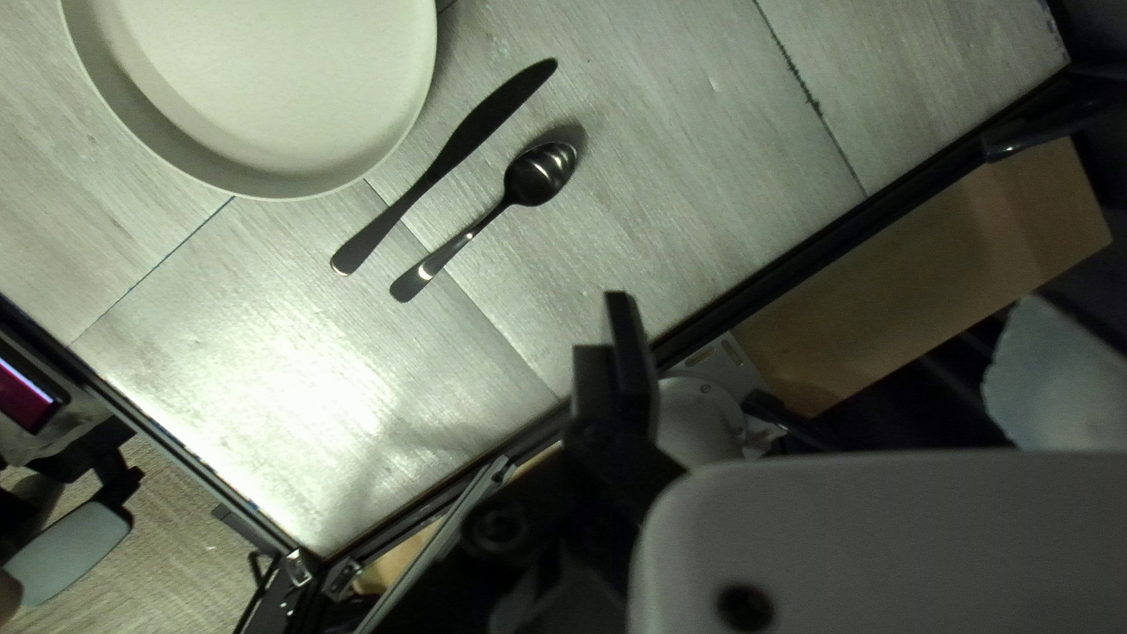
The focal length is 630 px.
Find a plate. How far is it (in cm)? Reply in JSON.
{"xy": [254, 80], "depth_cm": 46.4}
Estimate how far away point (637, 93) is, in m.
0.475
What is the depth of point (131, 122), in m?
0.458
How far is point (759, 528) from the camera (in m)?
0.075
